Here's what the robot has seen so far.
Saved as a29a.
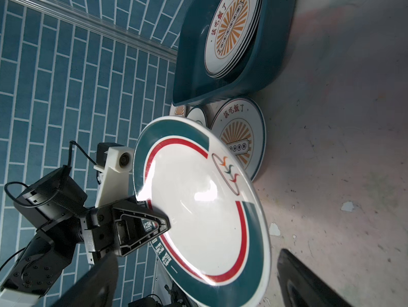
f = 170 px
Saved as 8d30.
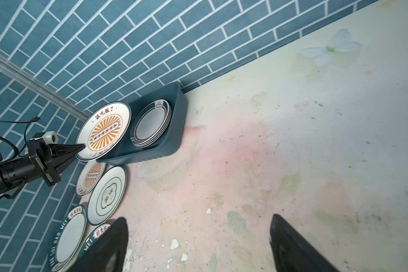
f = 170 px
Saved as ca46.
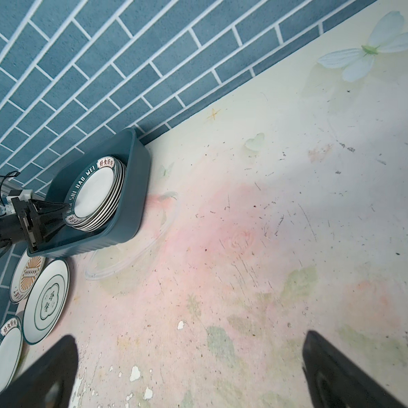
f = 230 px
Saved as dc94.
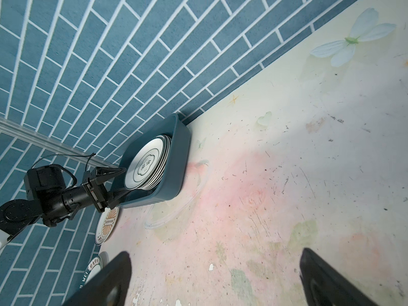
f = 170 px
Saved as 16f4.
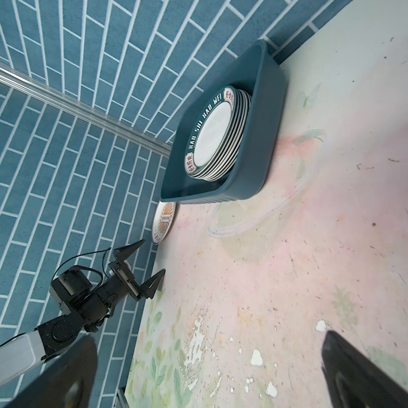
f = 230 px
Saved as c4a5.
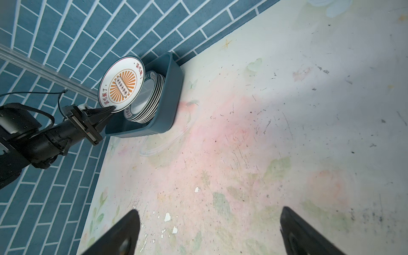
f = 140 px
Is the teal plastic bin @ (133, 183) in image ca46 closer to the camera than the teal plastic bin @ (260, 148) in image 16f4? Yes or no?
no
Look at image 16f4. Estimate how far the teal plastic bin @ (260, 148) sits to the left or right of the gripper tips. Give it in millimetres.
87 mm to the right
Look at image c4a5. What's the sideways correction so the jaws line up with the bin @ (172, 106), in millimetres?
98 mm to the left
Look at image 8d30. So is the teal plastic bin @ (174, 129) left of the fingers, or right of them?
left
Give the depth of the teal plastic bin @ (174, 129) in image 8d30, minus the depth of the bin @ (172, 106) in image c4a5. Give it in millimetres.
77 mm
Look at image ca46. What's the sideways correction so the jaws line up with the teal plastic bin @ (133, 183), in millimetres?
99 mm to the left
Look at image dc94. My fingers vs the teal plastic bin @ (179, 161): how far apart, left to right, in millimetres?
84 mm to the left
